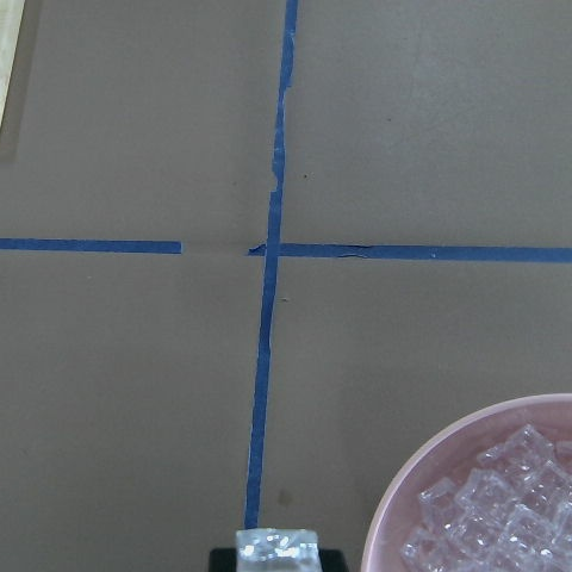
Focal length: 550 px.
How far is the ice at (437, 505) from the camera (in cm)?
30.7
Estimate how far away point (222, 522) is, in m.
0.384
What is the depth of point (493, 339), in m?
0.366
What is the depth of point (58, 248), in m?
0.459
